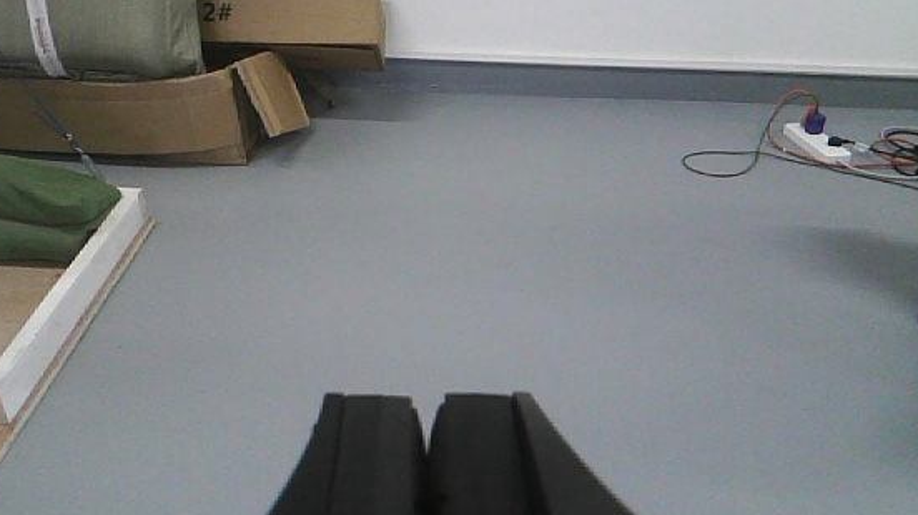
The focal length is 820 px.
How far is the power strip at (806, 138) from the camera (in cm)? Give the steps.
Real size ≈ 21.3 cm
Edge pixels: (783, 125), (847, 161)
Size in the image = √((847 − 783)² + (161 − 125)²) = 73 px
Depth = focal length × real size ÷ size in the image = 820 × 21.3 ÷ 73 = 239.3 cm
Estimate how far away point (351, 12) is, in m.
2.23
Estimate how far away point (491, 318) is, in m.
1.63
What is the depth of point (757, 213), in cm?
199.7
